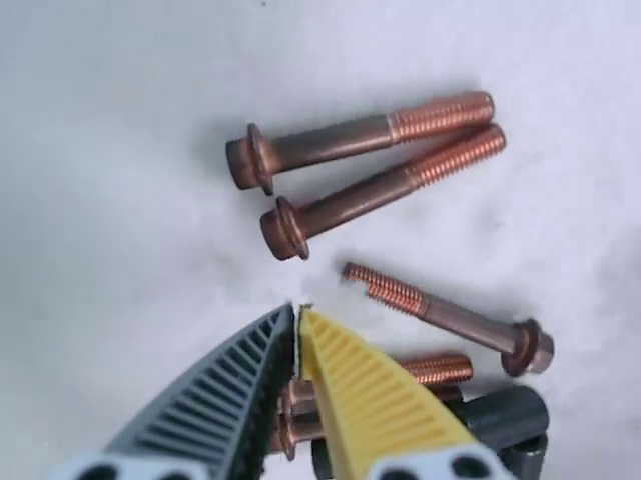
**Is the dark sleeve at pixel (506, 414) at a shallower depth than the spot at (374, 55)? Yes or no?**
No.

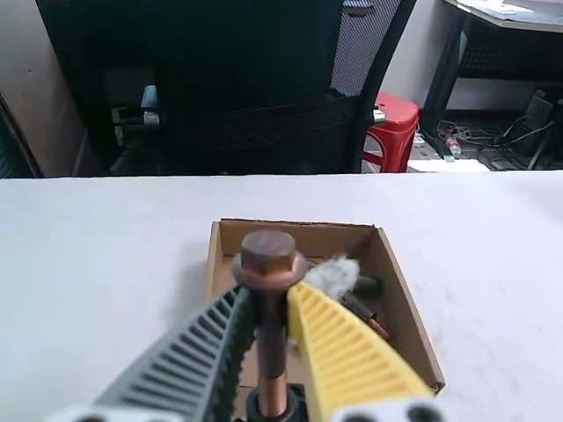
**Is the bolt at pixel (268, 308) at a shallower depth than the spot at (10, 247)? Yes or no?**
Yes.

